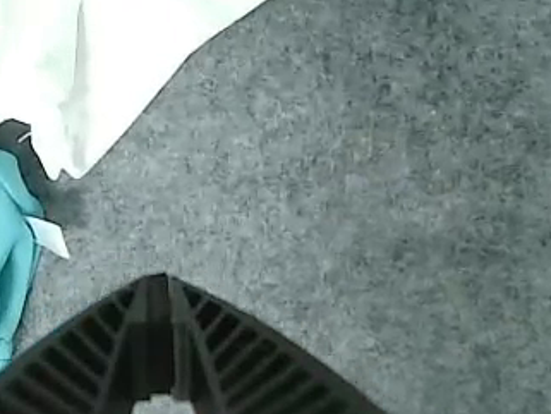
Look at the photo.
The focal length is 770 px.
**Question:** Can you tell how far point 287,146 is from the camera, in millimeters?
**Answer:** Approximately 217 mm

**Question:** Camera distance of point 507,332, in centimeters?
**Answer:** Approximately 23.3 cm

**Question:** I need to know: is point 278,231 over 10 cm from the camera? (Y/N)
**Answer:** Y

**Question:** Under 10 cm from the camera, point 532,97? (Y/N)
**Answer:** N

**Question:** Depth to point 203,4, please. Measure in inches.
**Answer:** Approximately 8.1 in

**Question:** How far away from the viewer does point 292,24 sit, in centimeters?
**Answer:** Approximately 21.0 cm

